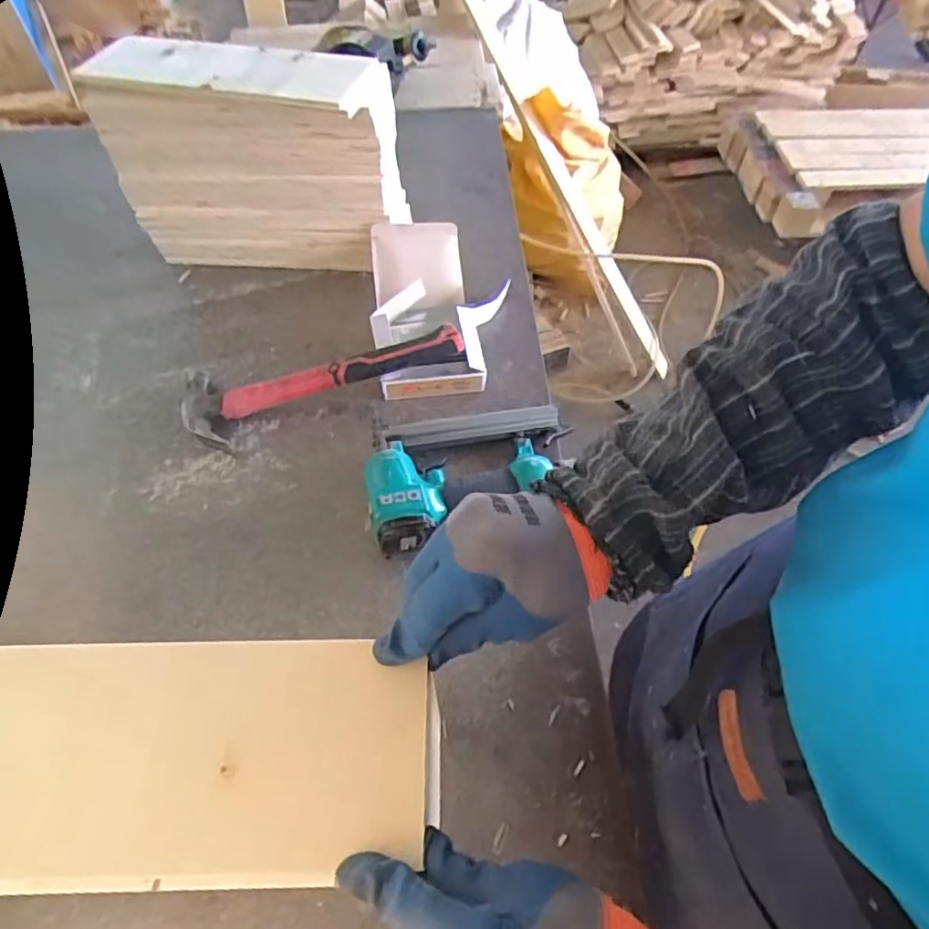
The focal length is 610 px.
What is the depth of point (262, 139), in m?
0.77
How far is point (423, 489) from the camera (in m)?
0.61
